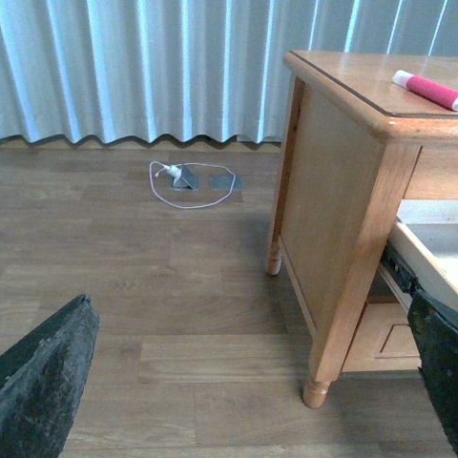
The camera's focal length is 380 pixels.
Is the pink marker to your left, gripper-wise? True or false? Answer: false
Distance the end effector must still advance to draw even with the pink marker? Answer: approximately 12 inches
